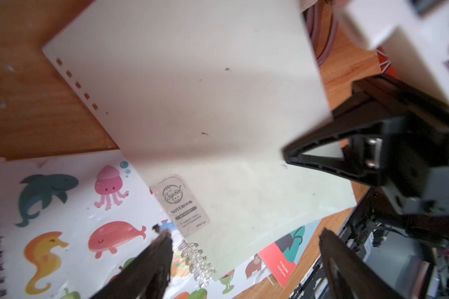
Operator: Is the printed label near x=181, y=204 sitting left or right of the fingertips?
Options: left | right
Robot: left
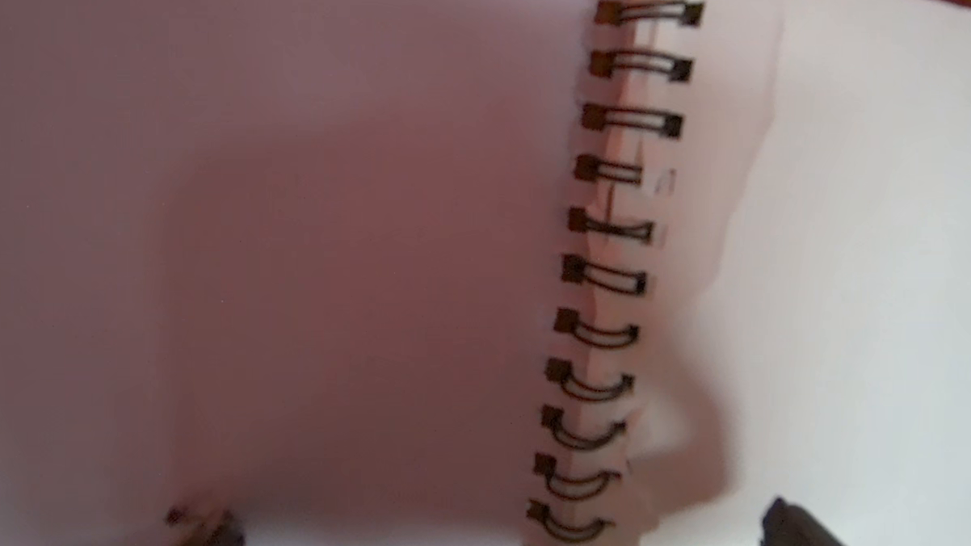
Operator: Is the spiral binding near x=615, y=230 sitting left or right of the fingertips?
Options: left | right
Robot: right
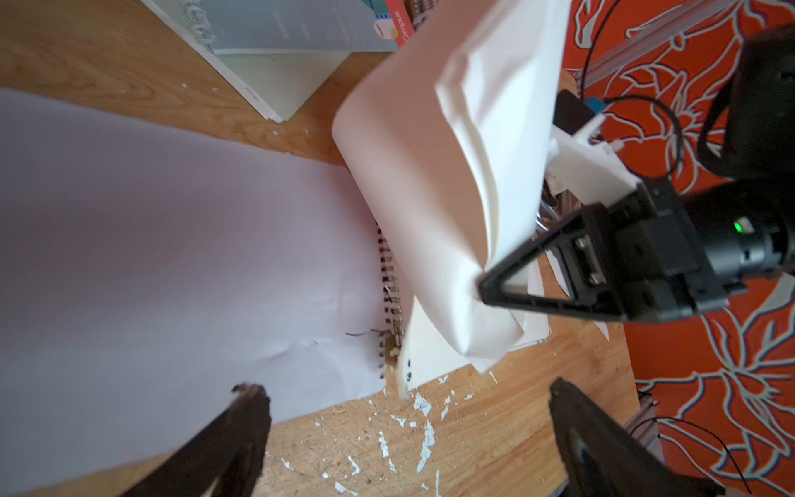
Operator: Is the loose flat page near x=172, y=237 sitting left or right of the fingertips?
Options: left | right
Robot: left
